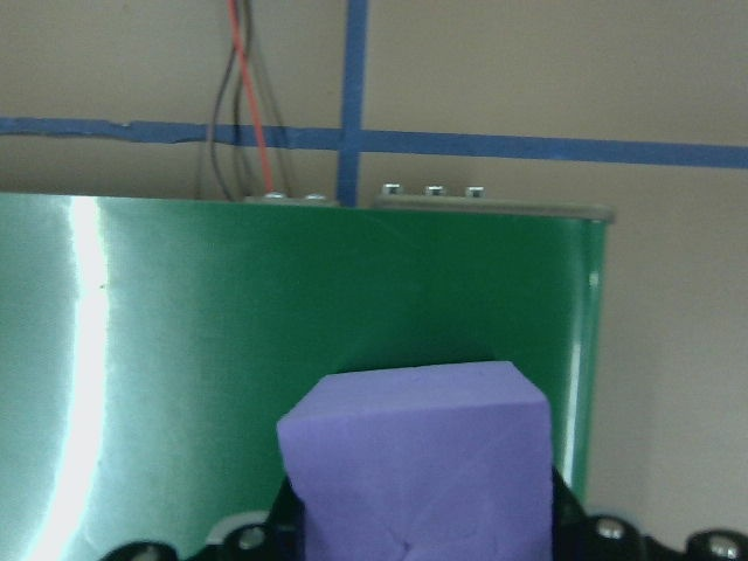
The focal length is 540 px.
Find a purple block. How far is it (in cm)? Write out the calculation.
Pixel: (416, 464)
Endpoints: (284, 461), (551, 461)
Size in the image = 551 − 284 = 267 px
Real size ≈ 6.1 cm
Distance = focal length × real size ÷ size in the image = 540 × 6.1 ÷ 267 = 12.3 cm
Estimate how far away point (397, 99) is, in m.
0.249
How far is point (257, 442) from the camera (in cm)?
18.3
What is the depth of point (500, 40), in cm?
24.6
